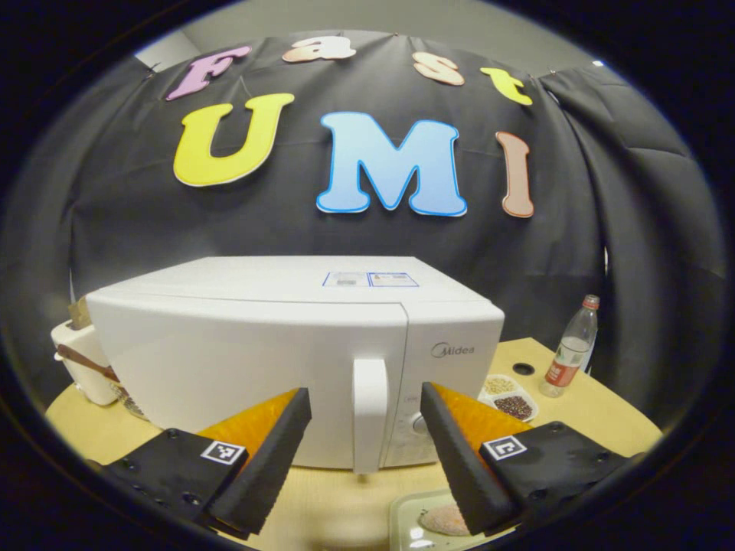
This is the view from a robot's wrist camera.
- What distance separates point (245,454) from the camera? I need it in centimetres.
= 6.0
- Range to point (510,227)? I need it in centimetres.
= 58.7
- How far away does point (425,190) sit from the point where this was shot? I need it in centimetres.
= 54.8
- Which would the camera see as farther away: point (447,154) or point (282,438)?
= point (447,154)
- Say whether point (481,277) is located less than 150 cm from the camera that shot this.
= yes
- Camera-to-point (489,248) range? I need it in centimetres.
= 59.3
